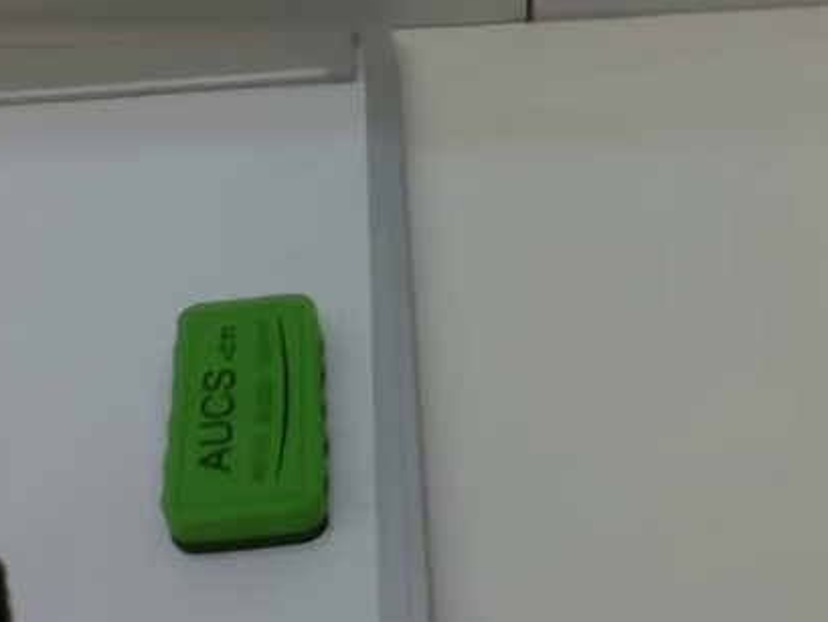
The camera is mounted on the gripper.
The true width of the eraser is 59 mm.
